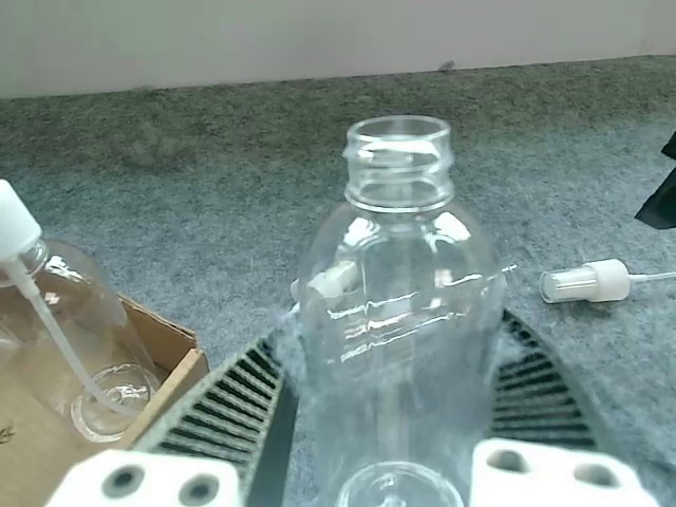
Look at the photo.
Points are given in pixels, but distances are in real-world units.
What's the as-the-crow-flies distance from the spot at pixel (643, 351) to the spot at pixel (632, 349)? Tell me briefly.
0.2 in
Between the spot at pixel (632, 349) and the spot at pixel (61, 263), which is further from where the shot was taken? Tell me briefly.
The spot at pixel (632, 349) is the more distant one.
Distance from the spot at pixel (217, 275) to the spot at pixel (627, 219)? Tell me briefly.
I'd say 10.4 in.
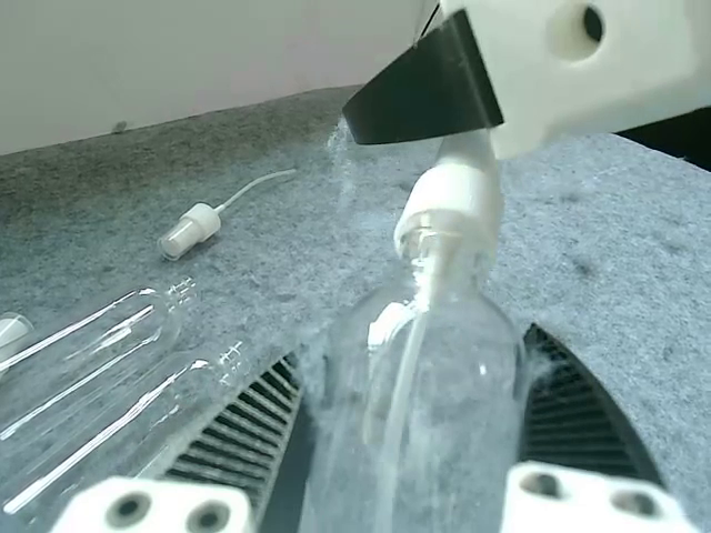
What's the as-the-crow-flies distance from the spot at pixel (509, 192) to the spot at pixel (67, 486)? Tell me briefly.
15.0 in
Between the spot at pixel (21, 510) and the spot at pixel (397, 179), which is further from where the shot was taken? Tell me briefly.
The spot at pixel (397, 179) is the more distant one.
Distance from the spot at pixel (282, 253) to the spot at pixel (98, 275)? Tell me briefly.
I'd say 4.4 in.
